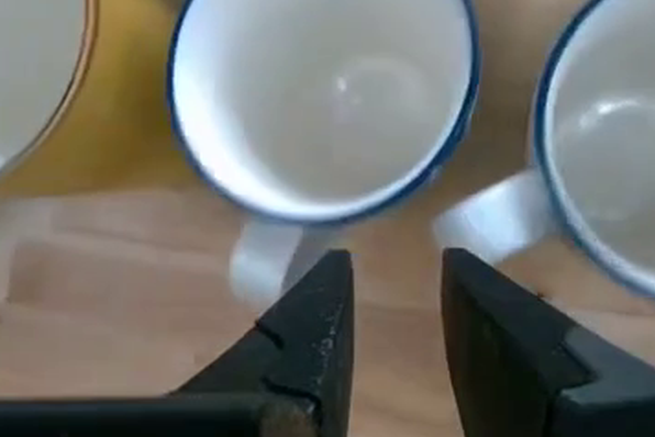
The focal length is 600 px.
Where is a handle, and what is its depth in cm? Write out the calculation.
Location: (501, 219)
Opposite edges: (481, 192), (512, 254)
Size in pixels = √((512 − 481)² + (254 − 192)²) = 69 px
Physical size ≈ 1.7 cm
Distance from the camera = focal length × physical size / size in pixels = 600 × 1.7 / 69 = 14.8 cm
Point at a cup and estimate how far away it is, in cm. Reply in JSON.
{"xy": [325, 50], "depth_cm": 22.4}
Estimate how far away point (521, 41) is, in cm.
25.0
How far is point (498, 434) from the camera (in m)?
0.076
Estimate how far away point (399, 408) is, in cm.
28.9
